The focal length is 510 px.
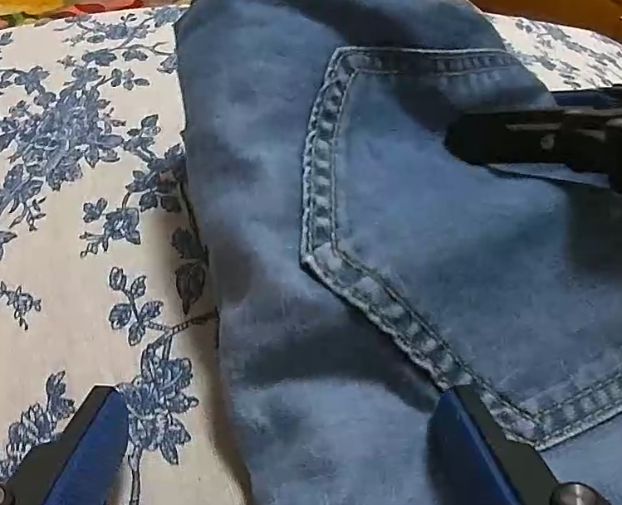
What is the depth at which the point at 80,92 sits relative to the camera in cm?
22.2

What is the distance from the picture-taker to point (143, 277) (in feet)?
0.519

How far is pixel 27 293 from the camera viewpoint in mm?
147

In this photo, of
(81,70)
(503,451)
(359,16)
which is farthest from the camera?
(81,70)

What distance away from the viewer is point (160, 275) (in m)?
0.160

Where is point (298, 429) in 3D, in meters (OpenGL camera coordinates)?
(-0.002, -0.039, -0.108)

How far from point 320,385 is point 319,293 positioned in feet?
0.069

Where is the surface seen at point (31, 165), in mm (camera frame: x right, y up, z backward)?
(-113, 36, -185)

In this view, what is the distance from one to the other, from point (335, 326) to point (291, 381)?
1.6 centimetres

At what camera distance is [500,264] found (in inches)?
5.12

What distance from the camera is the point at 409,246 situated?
13.0 cm

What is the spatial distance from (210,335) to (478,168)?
0.095 meters

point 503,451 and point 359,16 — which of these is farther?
point 359,16

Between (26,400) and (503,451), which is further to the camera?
(26,400)

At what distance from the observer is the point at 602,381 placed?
0.369 feet

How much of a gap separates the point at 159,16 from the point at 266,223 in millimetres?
224

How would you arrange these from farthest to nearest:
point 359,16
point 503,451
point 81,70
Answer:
point 81,70 → point 359,16 → point 503,451

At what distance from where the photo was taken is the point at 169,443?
0.124 metres

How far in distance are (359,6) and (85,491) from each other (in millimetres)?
156

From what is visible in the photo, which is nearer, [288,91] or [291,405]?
[291,405]

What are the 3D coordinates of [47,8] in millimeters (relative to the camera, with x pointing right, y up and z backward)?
(-524, 502, -859)

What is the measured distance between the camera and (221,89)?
145 millimetres

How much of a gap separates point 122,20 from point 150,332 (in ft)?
0.731
